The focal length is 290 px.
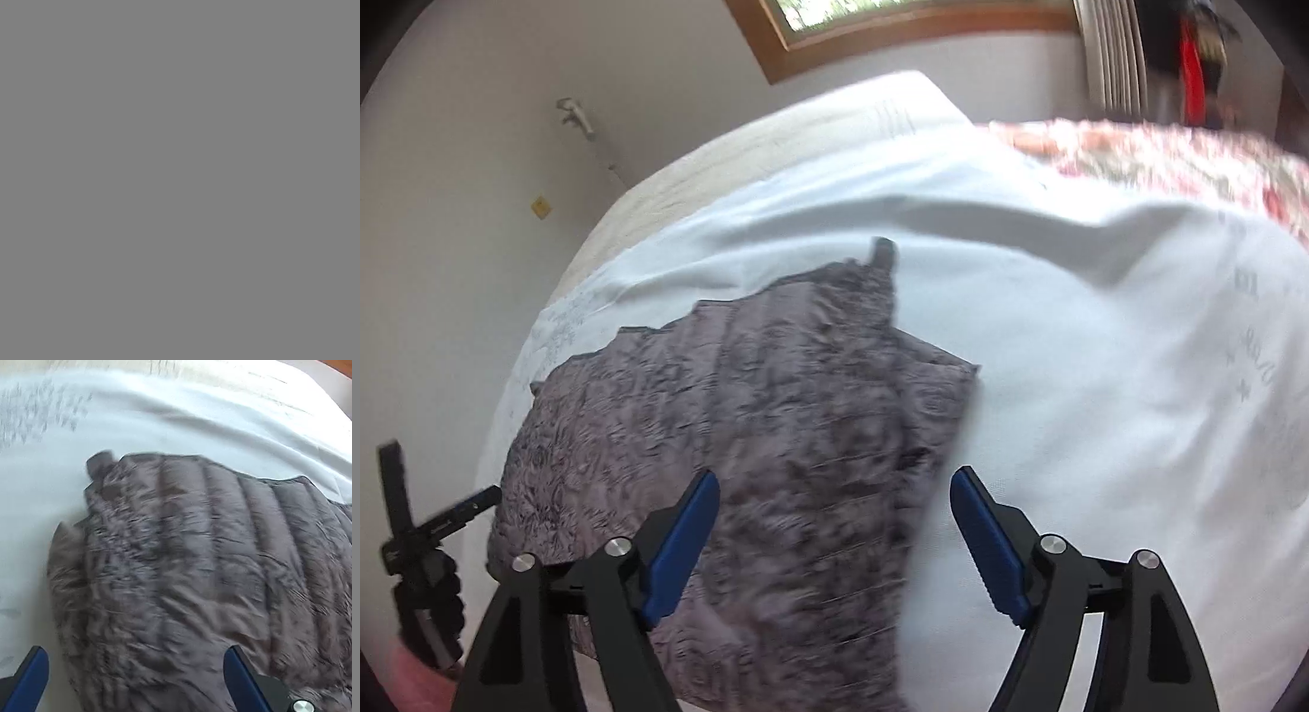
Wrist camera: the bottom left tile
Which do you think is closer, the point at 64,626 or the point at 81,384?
the point at 64,626

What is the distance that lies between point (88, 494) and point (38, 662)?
0.513 feet

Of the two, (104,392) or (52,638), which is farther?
(104,392)

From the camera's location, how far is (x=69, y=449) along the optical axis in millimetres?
301

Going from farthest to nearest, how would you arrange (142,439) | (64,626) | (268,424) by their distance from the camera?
(268,424) → (142,439) → (64,626)

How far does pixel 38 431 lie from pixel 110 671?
30.2cm

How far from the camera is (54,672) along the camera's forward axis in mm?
164

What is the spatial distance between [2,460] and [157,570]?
0.225m

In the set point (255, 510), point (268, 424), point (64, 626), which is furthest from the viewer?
point (268, 424)

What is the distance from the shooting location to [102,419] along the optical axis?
35.0cm

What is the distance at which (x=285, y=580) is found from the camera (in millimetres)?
204

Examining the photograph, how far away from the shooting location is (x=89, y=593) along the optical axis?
0.165 metres

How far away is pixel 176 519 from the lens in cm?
21.6

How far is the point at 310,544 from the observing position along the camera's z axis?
23.7cm

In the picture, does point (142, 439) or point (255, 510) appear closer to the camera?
point (255, 510)

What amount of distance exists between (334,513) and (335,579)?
9.8 cm

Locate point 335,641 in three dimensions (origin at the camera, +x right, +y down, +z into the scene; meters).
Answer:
(0.122, 0.072, 0.182)

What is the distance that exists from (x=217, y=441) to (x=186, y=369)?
0.968 feet

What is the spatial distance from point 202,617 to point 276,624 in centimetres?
5.4

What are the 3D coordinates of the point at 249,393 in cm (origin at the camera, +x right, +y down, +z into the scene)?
(15.7, -29.5, 53.5)

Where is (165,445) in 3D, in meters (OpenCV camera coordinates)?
(-0.010, -0.109, 0.338)

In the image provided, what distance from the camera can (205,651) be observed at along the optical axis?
0.508ft

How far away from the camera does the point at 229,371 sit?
2.009 feet
